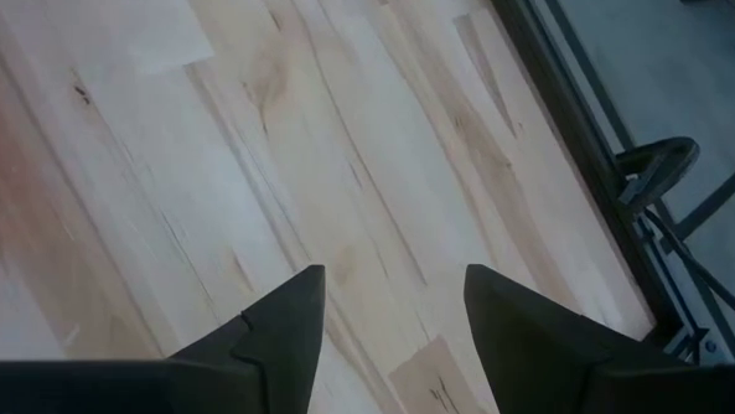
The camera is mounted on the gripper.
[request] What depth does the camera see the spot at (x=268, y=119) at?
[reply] 23.9 centimeters.
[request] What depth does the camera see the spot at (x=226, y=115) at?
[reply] 23.0 centimeters.
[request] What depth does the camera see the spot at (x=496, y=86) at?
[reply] 31.6 centimeters.
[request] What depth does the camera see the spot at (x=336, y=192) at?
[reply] 24.8 centimeters.
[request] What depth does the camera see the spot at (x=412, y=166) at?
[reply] 27.3 centimeters.
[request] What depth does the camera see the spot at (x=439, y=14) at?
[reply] 30.7 centimeters.
